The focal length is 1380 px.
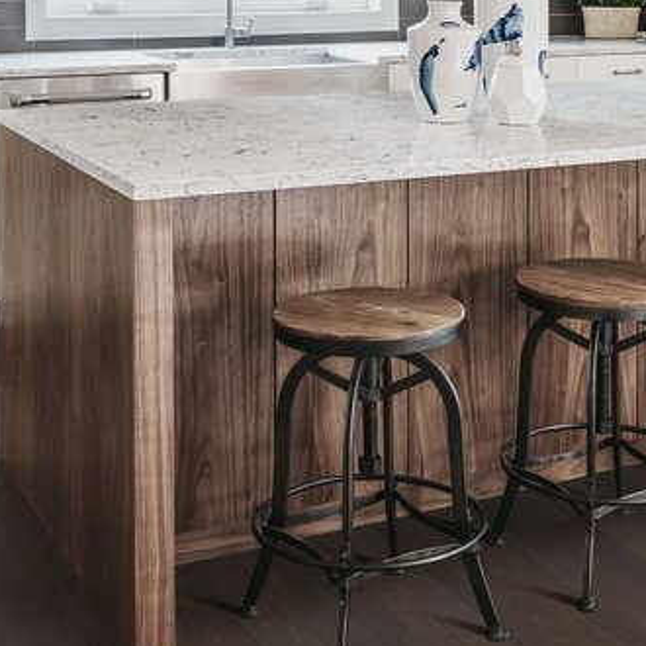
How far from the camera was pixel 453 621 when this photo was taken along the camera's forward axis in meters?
2.62

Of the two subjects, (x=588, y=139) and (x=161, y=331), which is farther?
(x=588, y=139)

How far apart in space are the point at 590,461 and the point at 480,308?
1.63 ft

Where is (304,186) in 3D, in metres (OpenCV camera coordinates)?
(-0.04, -0.26, 2.62)

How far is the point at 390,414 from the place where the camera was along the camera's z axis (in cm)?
271

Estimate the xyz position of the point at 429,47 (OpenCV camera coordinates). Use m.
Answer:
(0.23, -0.60, 3.04)

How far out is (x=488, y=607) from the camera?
2.55 metres

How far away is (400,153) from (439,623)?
89 cm

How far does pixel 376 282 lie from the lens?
9.74 feet

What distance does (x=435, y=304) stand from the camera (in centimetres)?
260

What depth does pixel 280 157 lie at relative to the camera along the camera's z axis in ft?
8.40

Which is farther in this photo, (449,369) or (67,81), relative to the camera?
(67,81)

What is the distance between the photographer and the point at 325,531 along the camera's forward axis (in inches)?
119

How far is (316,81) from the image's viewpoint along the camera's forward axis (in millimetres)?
5007

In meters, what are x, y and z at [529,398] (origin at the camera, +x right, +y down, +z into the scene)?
(0.44, 0.16, 3.00)

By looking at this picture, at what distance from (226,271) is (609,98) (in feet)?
4.20

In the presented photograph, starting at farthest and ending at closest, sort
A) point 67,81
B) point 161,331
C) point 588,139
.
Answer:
1. point 67,81
2. point 588,139
3. point 161,331

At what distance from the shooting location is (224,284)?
110 inches

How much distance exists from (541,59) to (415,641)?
4.24ft

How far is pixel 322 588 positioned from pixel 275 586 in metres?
0.09

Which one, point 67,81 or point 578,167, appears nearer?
point 578,167

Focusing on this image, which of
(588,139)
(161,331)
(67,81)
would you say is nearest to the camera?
(161,331)

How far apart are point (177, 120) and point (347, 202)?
46cm
